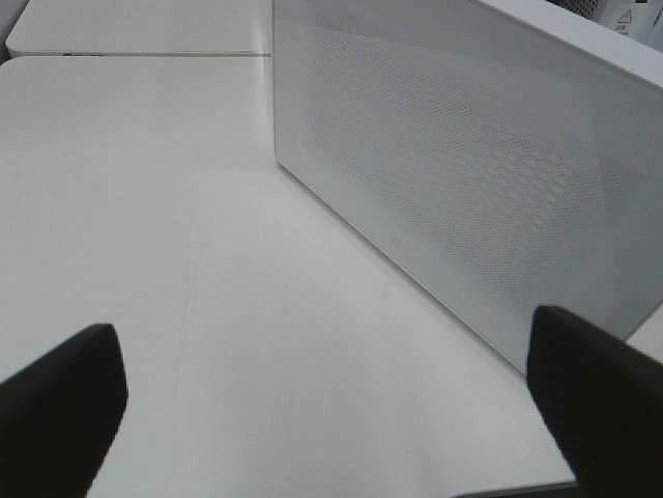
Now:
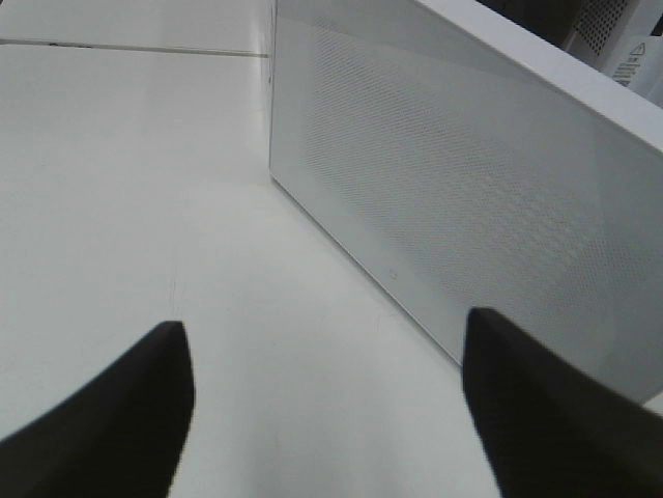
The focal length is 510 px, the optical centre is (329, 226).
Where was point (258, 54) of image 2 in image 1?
[262, 54]
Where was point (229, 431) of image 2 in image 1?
[244, 391]
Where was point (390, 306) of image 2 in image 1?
[396, 275]
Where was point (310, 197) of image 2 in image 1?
[314, 176]
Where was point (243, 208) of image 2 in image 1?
[252, 191]
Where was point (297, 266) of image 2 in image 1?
[305, 241]
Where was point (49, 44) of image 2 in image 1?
[63, 54]
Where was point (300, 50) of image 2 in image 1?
[297, 29]
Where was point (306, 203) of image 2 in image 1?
[311, 184]
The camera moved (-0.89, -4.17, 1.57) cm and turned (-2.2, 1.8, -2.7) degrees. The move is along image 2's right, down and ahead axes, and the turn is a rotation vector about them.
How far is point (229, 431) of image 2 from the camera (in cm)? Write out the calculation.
Same point in image 1: (244, 391)
Lens distortion: small
Without the rotation = (244, 391) rotated by (2.2, -1.8, 2.7) degrees = (221, 366)
Shift in y = 366 − 431 = -65 px
Pixels from centre = 366 − 226 = 140 px
Depth = (focal length × move down − pixels from centre × move ahead) ÷ shift = (510 × (-4.17) − 140 × 1.57) ÷ (-65) = (-2126.7 − 219.8) ÷ (-65) = -2346.5 ÷ (-65) = 36.1 cm
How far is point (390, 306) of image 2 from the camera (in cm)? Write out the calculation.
Same point in image 1: (396, 275)
Lens distortion: small
Without the rotation = (396, 275) rotated by (2.2, -1.8, 2.7) degrees = (378, 258)
Shift in y = 258 − 306 = -48 px
Pixels from centre = 258 − 226 = 32 px
Depth = (focal length × move down − pixels from centre × move ahead) ÷ shift = (510 × (-4.17) − 32 × 1.57) ÷ (-48) = (-2126.7 − 50.24) ÷ (-48) = -2176.94 ÷ (-48) = 45.4 cm
